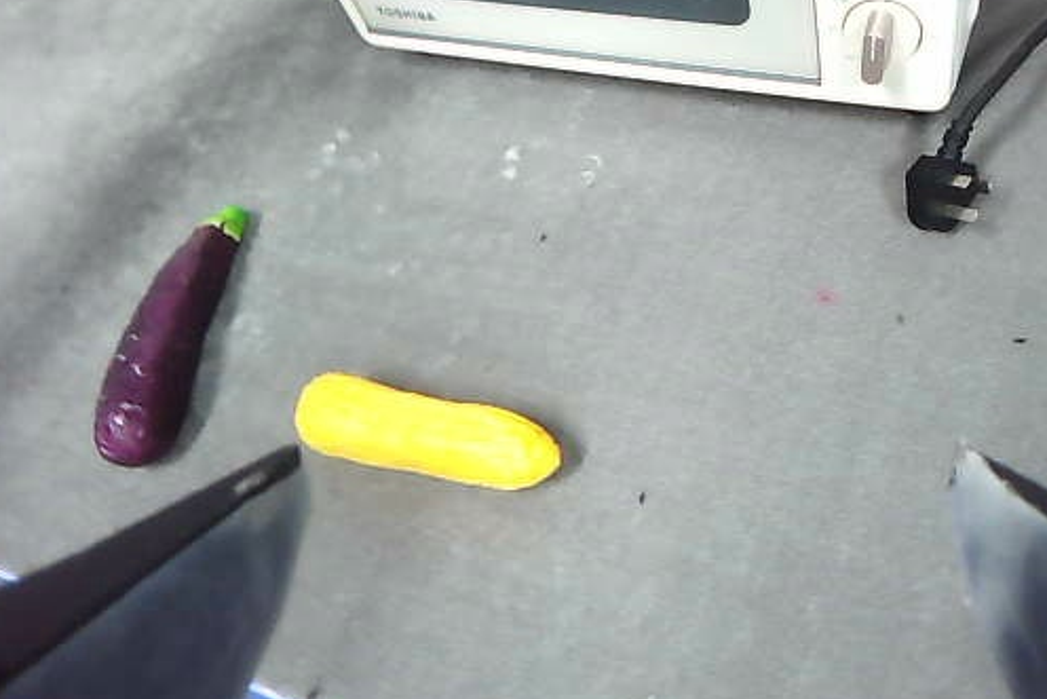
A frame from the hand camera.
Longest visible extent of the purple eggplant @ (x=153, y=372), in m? Approx. 0.141 metres
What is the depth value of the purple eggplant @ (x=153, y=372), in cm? Approx. 48.1 centimetres
